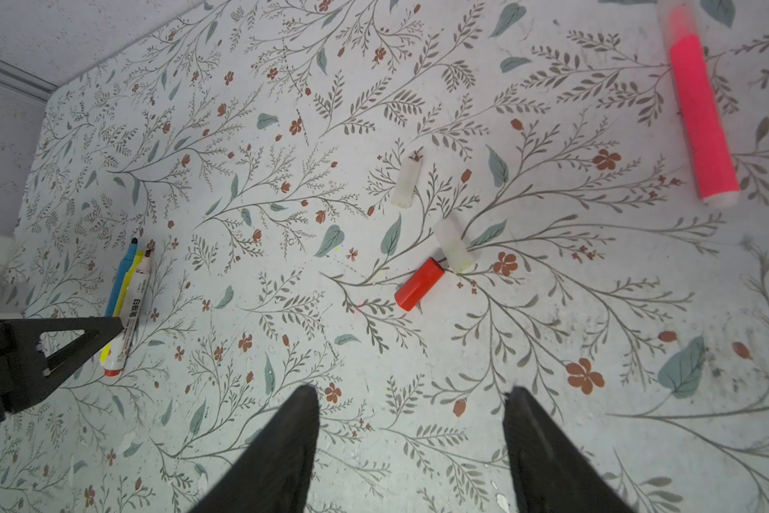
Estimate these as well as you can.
Turning the photo 90 degrees so its right edge becomes the bottom, would the pink pen near [712, 161] be above or below the gripper?
Below.
Taking the top-left corner as the origin, which would have the maximum y pixel coordinate, the blue pen near [134, 245] or the pink pen near [712, 161]?
The blue pen.
If a robot misplaced the pink pen near [712, 161] onto the blue pen near [134, 245]'s location, which direction in the image fixes it, right or left?
Right.
If the blue pen near [134, 245] swapped spots with whatever lies at the centre of the frame, would the blue pen near [134, 245] head right or left?
Right.
